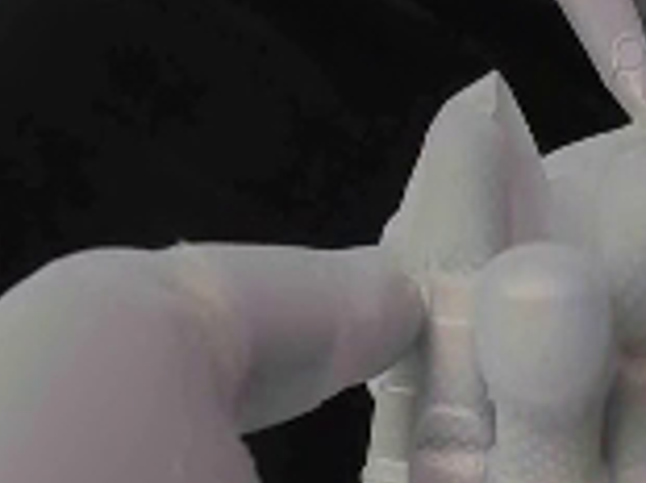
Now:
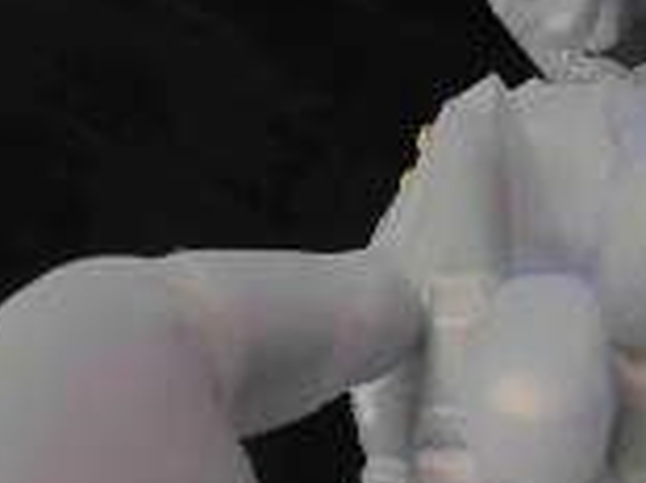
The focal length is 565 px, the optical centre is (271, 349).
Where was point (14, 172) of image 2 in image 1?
[67, 180]
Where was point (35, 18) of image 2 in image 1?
[90, 25]
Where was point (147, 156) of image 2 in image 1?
[200, 169]
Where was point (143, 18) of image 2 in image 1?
[198, 29]
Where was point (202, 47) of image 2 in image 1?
[256, 61]
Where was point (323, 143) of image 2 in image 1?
[376, 164]
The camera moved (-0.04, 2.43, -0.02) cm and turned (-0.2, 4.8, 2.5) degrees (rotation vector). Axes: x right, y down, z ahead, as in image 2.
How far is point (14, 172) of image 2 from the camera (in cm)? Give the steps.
In image 1: (67, 180)
Lens distortion: too large to triangulate
Estimated depth ≈ 94.8 cm
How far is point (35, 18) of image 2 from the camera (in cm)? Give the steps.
In image 1: (90, 25)
Lens distortion: too large to triangulate
Estimated depth ≈ 111.3 cm
